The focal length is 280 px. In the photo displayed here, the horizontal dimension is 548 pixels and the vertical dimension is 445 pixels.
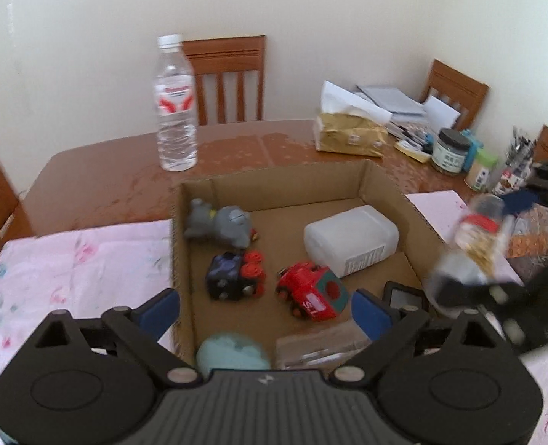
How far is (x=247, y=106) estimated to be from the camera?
115.4cm

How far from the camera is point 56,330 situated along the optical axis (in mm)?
71

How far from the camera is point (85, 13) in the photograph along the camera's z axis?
2.315ft

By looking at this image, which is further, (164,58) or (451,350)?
(164,58)

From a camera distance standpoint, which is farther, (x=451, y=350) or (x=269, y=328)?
(x=269, y=328)

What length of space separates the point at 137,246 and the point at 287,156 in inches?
11.83

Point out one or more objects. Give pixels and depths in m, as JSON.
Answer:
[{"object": "pink floral cloth", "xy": [75, 269], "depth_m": 0.284}, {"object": "grey toy", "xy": [227, 225], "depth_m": 0.278}, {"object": "gold tissue pack", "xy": [349, 132], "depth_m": 0.485}, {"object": "pale blue toy", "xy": [230, 351], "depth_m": 0.204}, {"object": "open cardboard box", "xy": [383, 189], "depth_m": 0.339}, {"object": "red toy truck", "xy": [313, 292], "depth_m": 0.218}]

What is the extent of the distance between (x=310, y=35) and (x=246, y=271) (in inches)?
46.72

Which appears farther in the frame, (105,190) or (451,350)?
(105,190)

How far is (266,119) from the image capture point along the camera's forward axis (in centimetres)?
127.6

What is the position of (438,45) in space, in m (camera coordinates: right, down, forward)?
(0.884, -0.938, 1.103)

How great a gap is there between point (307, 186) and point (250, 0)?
100.2 centimetres

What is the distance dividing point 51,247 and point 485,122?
1.512 metres

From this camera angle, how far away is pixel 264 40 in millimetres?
981

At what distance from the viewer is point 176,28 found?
0.890m

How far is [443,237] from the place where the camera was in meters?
0.362

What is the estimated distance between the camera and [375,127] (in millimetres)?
483

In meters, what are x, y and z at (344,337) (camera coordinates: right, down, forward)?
(0.053, 0.085, 0.193)
